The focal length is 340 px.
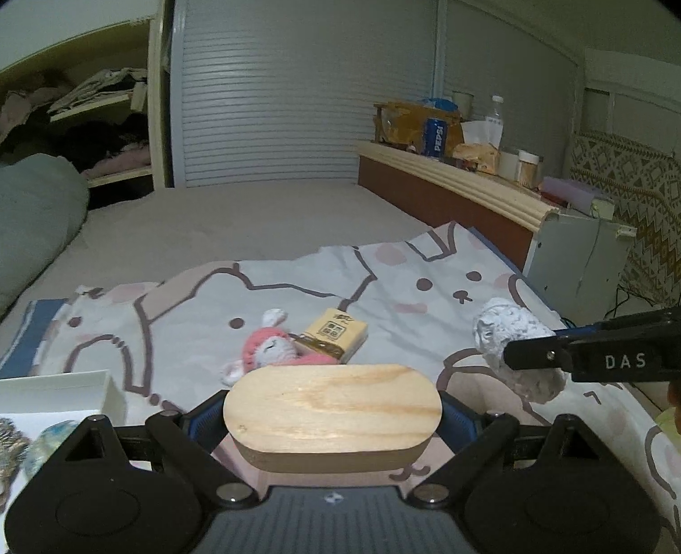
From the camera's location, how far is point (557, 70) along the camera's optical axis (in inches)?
43.47

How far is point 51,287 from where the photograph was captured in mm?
455

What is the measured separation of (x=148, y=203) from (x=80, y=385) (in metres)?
0.724

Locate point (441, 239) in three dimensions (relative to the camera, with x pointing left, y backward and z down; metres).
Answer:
(-0.172, -0.554, -0.067)

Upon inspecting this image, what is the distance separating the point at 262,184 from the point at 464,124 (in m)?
0.615

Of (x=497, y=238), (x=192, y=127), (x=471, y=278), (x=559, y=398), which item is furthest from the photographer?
(x=192, y=127)

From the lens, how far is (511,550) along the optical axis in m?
0.036

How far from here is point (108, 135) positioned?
2.999 feet

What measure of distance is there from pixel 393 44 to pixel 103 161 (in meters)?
1.044

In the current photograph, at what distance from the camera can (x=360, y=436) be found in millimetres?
105

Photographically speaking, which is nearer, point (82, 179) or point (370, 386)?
point (370, 386)

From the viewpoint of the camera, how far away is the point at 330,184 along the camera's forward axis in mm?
1019

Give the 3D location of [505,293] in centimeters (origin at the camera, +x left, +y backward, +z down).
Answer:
(-23.3, -43.2, 1.8)

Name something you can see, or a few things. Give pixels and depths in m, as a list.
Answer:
- wooden block (334,411): 0.113 m
- white box (56,384): 0.223 m

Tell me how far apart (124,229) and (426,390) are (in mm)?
794

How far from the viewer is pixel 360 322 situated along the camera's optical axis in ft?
1.195

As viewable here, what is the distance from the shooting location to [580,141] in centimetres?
122.7

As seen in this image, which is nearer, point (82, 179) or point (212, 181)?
point (82, 179)
